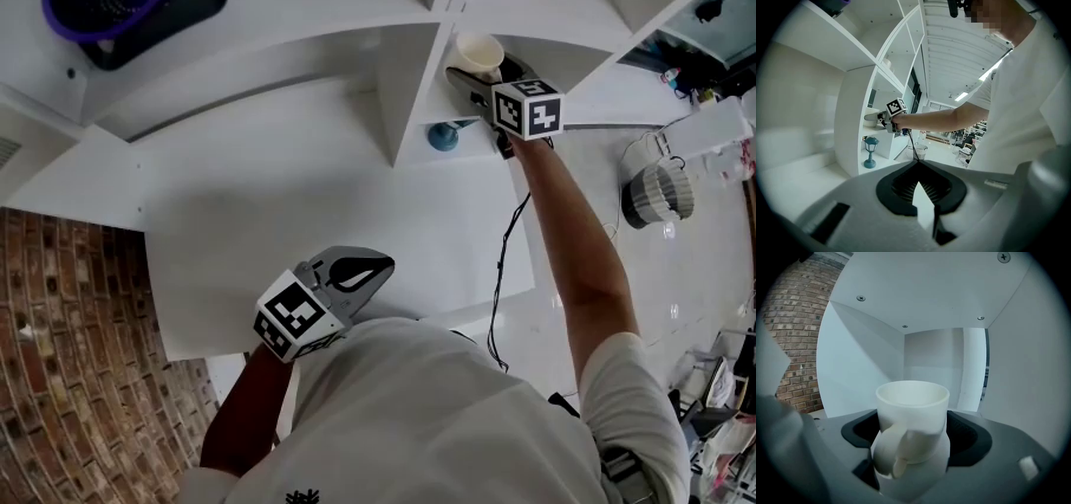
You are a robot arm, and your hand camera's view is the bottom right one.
Could you estimate how far the white mug at (x=912, y=414) is from the camera (inches)? Leave out the unit.
=> 2.5
Estimate the real-world distance between the white mug at (x=912, y=414) and the spot at pixel (x=974, y=332). (Unit: inches) Leave out the unit.
=> 12.8
Is it the spot at pixel (x=894, y=308) or the spot at pixel (x=974, y=332) that's farther from the camera?
=> spot at pixel (x=974, y=332)
the depth at the spot at pixel (x=864, y=316) (inches)? Leave out the unit.
=> 4.1
